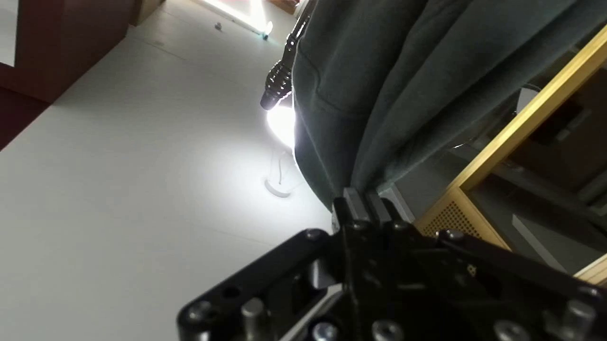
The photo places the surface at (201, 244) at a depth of 5ft.
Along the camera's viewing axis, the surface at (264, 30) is 19ft out.
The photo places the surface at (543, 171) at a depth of 21ft.
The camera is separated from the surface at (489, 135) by 20ft.
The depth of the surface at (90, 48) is 7ft.
